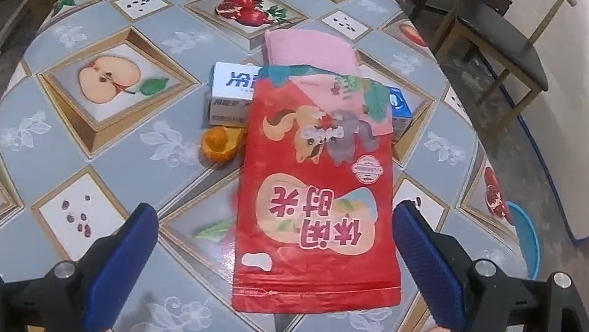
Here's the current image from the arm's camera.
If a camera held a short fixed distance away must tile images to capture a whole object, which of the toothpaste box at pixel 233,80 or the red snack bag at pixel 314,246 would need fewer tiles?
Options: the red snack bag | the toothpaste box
the toothpaste box
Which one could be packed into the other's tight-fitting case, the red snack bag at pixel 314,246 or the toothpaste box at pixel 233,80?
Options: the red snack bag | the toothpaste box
the toothpaste box
